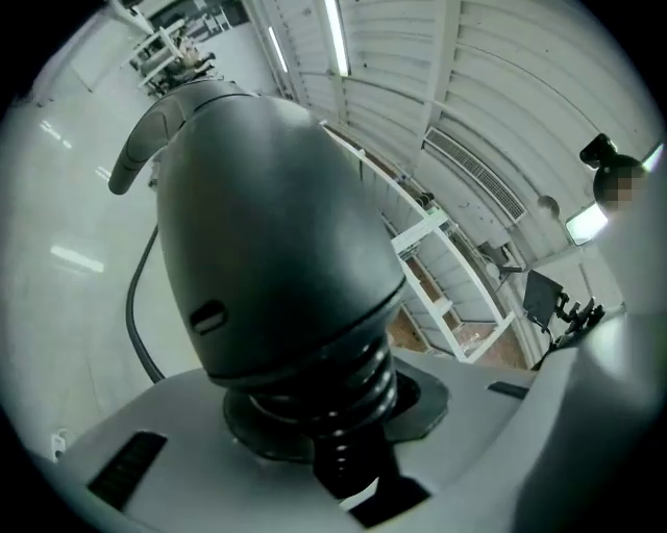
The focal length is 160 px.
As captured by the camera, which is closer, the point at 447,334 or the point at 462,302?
the point at 447,334

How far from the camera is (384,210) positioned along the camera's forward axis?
1746 mm

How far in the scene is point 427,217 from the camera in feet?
3.647

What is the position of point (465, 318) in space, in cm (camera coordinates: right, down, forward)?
(132.0, 53.3, 128.8)

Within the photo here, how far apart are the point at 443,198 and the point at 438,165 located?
0.409 metres

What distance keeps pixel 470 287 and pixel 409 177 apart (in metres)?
1.615

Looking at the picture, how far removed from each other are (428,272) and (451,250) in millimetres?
567

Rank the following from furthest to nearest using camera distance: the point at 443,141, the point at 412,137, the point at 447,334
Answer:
the point at 412,137, the point at 443,141, the point at 447,334

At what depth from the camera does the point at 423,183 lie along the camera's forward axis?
176.2 cm

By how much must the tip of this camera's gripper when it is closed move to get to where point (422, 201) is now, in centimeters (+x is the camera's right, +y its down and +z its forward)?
(75.9, -62.3, 111.5)

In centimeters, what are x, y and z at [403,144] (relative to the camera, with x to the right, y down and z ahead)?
(103.1, -184.3, 191.1)

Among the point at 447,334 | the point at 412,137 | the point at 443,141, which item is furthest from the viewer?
the point at 412,137

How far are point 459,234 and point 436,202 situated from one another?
1.665ft

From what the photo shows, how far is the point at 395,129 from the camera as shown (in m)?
1.852

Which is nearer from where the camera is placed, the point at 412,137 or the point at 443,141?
the point at 443,141

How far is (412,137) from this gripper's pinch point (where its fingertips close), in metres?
2.672

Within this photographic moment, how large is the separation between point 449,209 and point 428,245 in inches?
30.40

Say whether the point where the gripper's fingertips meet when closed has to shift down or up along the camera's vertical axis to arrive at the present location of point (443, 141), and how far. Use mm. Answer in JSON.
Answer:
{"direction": "up", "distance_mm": 1368}

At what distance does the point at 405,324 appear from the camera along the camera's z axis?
1542mm

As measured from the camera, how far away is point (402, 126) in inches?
67.43

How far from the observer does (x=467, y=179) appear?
122.0 cm

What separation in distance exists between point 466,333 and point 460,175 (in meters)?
1.693

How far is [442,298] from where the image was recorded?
122.5 centimetres

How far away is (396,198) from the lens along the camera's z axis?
4.445 ft

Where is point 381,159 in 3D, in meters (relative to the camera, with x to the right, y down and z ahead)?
(0.731, -1.676, 2.146)
